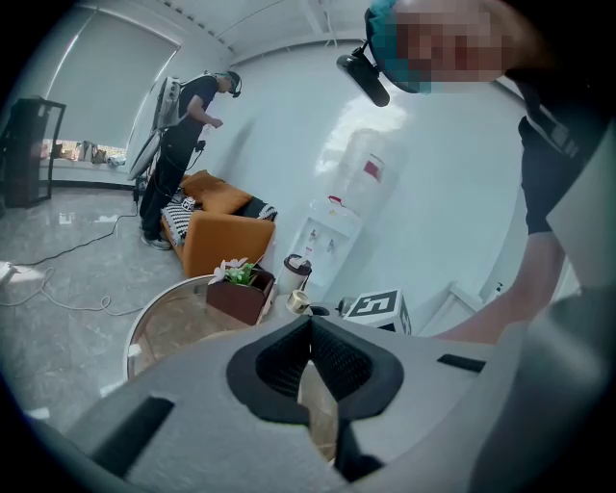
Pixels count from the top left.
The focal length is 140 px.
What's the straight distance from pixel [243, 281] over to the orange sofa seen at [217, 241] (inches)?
Approx. 22.7 in.
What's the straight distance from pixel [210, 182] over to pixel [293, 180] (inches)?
Approx. 37.1 in.
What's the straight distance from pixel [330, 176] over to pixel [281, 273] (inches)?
Approx. 33.6 in.
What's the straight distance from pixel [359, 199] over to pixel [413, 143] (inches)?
Approx. 24.6 in.
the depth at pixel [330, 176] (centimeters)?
Approx. 99.6 cm.
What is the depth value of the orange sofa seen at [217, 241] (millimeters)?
Approx. 773 mm.
